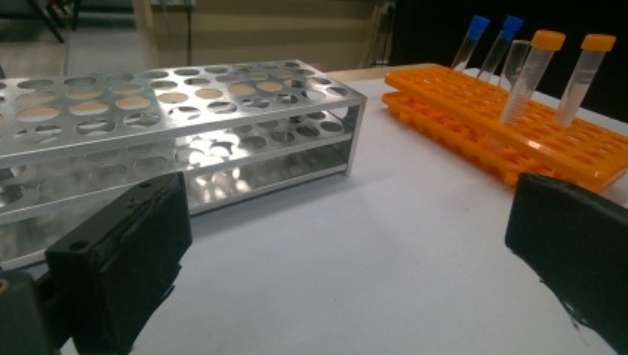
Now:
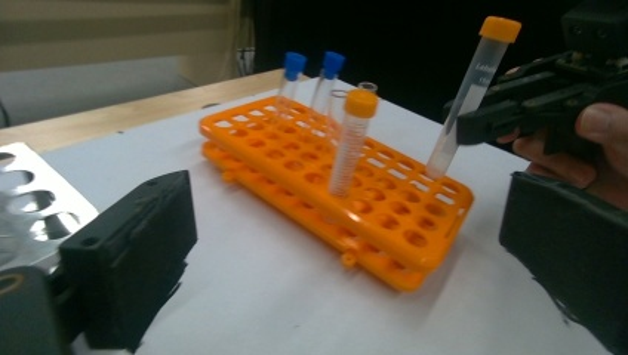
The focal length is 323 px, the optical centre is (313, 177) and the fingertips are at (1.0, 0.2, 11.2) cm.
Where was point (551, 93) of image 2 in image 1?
out of view
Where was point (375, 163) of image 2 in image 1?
[537, 116]
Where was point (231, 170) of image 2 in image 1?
[408, 112]
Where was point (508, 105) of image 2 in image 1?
out of view
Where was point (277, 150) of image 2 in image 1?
[452, 96]
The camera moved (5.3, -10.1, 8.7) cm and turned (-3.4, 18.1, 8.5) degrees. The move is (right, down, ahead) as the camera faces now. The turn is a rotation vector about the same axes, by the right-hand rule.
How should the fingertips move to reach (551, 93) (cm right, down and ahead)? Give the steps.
In image 1: out of view, so can't triangulate
Depth ≈ 21.7 cm
Right of the camera ≈ 16.2 cm
Down from the camera ≈ -5.7 cm
From the fingertips = (right, down, depth) - fingertips = (16.2, -5.7, 21.7) - (1.0, 0.2, 11.2) = (15.2, -5.9, 10.5) cm
Between the fingers? no
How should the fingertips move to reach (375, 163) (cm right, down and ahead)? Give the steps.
In image 1: (537, 116)
Lens distortion: small
Without the rotation = (537, 116) rotated by (3.4, -18.1, -8.5) degrees = (401, 84)
Disparity in y = 84 - 163 = -79 px
Pixels from centre = 84 - 177 = -93 px
Depth = (focal length · move down - pixels from centre · move ahead) / disparity = (323 · (-10.1) - (-93) · 8.7) / (-79) = (-3262.3 - (-809.1)) / (-79) = -2453.2 / (-79) = 31.1 cm
Right of the camera = (x - centre x) · depth / focal length = (375 - 313) · 31.1 / 323 = 6.0 cm
Down from the camera = (y - centre y) · depth / focal length = (163 - 177) · 31.1 / 323 = -1.3 cm
From the fingertips = (right, down, depth) - fingertips = (6.0, -1.3, 31.1) - (1.0, 0.2, 11.2) = (5.0, -1.5, 19.9) cm
Between the fingers? no
